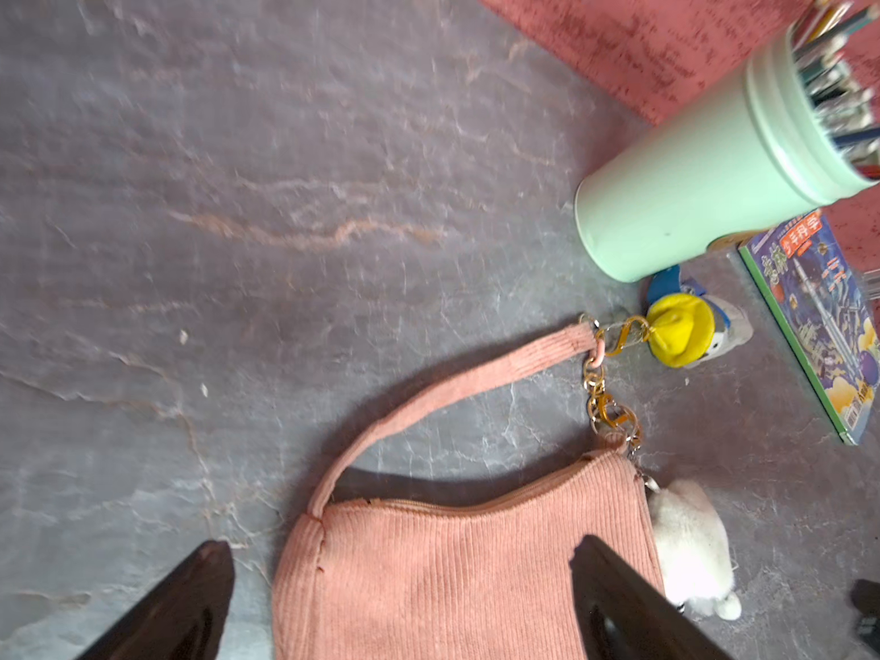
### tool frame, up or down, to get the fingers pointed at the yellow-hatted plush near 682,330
down

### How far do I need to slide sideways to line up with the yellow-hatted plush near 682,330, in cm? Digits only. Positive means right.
23.8

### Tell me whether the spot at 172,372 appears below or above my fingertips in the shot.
above

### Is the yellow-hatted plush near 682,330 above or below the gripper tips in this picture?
above

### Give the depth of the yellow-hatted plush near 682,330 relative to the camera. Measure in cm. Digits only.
32.2

